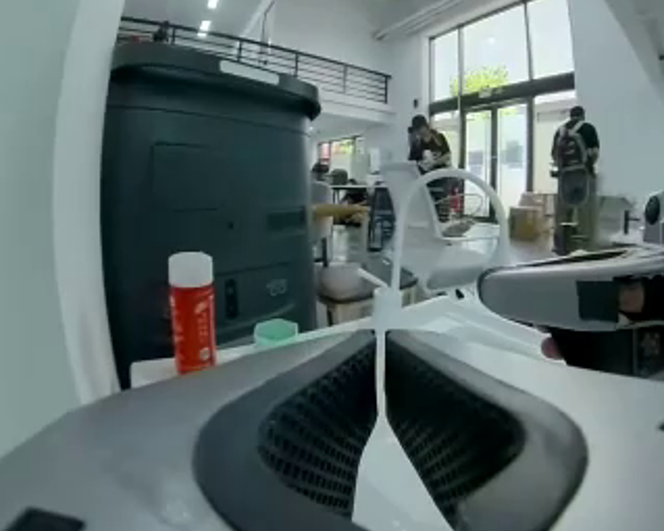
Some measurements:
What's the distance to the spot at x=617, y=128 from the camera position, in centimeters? 302.1 cm
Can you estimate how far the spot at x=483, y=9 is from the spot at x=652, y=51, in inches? 132.0 in
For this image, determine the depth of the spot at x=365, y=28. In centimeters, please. 565.3 cm
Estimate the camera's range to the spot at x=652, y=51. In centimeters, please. 194.0 cm
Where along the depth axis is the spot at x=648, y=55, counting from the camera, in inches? 79.0 in
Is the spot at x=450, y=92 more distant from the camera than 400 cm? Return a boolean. true
